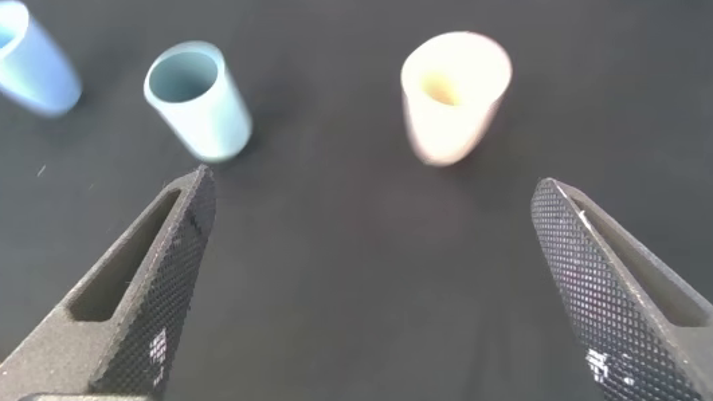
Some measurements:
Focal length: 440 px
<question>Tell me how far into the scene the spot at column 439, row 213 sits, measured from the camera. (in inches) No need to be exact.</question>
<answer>16</answer>
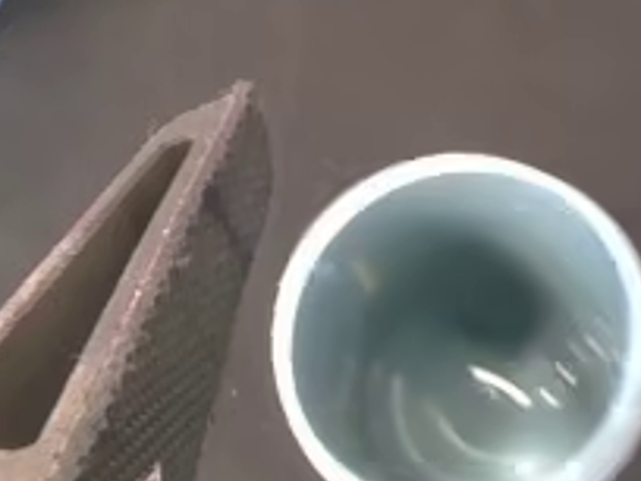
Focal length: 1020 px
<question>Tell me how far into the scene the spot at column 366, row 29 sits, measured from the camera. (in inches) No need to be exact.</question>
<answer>13</answer>
